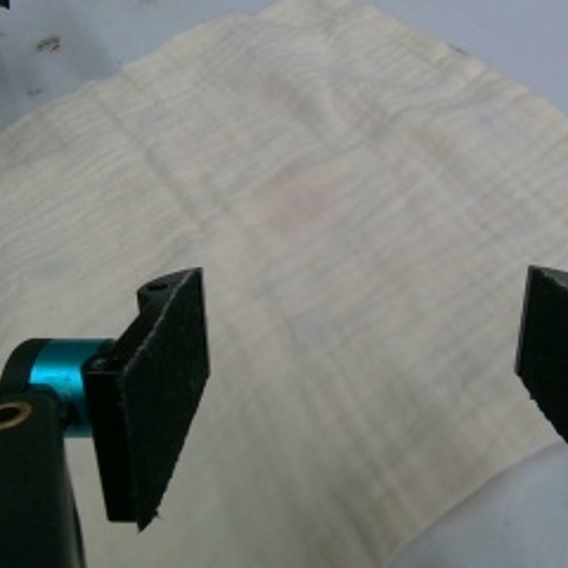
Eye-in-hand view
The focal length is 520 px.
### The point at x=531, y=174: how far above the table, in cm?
Its height is 0cm.

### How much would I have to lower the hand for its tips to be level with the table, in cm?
The tips are 6cm up.

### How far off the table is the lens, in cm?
The camera is at 15cm.

